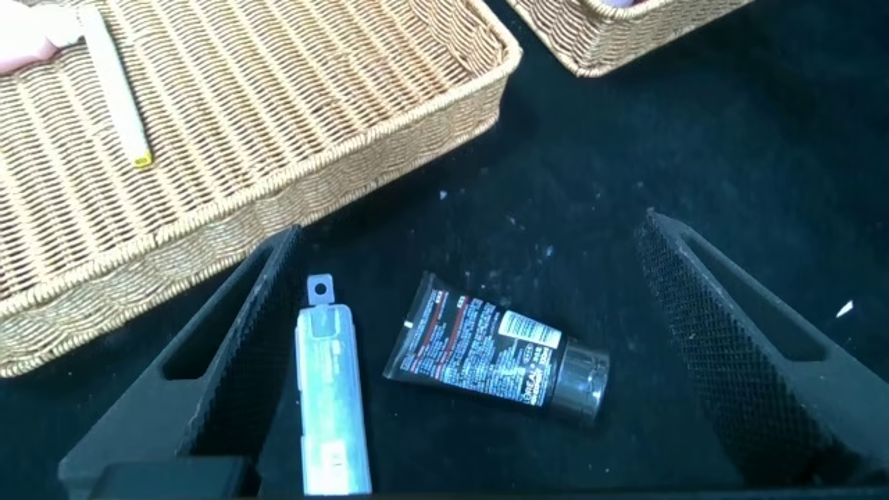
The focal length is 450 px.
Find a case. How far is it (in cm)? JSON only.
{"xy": [331, 403], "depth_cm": 26.7}
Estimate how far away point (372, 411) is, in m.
0.278
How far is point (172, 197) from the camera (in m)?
0.314
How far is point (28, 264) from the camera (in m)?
0.291
